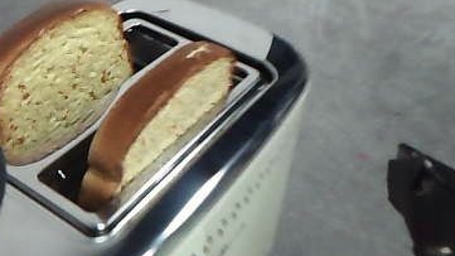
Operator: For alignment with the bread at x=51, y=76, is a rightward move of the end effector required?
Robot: No
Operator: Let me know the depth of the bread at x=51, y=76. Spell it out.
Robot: Twelve inches
